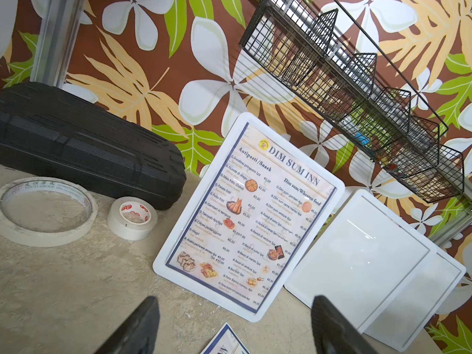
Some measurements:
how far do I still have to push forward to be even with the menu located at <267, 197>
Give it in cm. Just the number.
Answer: 17.6
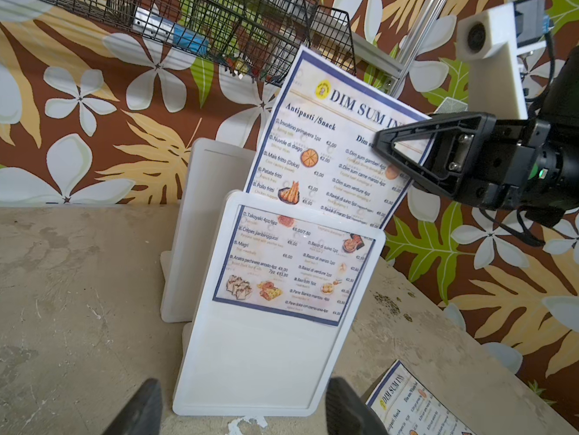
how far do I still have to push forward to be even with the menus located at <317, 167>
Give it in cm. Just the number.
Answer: 18.5
